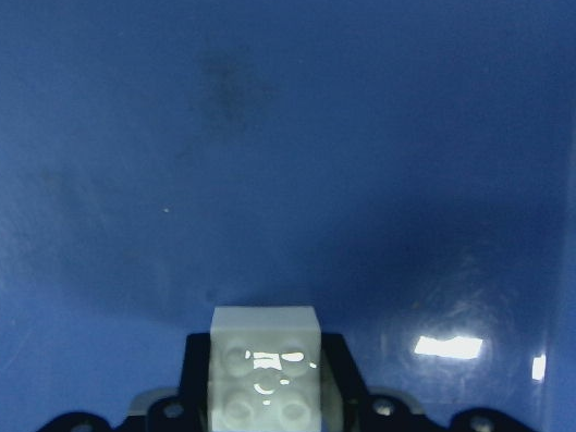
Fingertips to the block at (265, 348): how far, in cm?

2 centimetres

